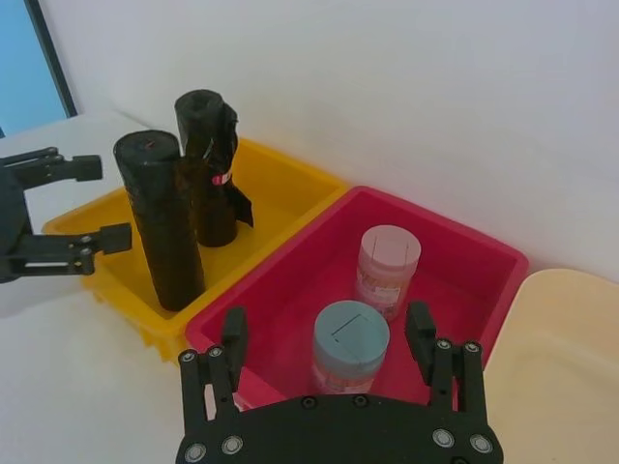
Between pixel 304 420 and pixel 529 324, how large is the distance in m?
0.312

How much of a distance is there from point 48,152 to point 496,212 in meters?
0.352

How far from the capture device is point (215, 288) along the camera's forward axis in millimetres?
287

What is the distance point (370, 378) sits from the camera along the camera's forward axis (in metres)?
0.251

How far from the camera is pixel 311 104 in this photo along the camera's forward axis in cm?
41.0

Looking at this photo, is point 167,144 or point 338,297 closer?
point 167,144

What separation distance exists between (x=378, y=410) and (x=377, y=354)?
0.442 feet

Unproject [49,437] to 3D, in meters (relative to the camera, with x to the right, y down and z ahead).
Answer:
(-0.190, 0.150, 0.274)

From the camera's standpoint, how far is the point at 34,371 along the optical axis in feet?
1.014

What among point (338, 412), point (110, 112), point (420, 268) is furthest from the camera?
point (110, 112)

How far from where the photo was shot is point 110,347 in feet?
1.071

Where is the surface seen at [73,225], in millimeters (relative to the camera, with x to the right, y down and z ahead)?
(-220, -6, 349)

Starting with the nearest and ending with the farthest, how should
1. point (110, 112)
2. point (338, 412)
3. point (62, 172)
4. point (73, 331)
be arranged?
point (338, 412), point (62, 172), point (73, 331), point (110, 112)

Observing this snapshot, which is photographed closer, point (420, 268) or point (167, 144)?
point (167, 144)

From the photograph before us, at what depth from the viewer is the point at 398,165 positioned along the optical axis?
38.2cm

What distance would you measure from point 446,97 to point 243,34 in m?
0.237

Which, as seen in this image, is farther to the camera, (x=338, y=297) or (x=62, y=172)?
(x=338, y=297)

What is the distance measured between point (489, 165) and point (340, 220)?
145 mm

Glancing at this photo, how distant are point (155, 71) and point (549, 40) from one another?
49.6cm

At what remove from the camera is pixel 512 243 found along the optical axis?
0.347 meters

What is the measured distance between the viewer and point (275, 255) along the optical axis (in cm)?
32.0

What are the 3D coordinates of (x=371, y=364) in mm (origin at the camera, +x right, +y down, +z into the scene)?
(38, 83, 237)

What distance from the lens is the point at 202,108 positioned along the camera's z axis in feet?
1.055
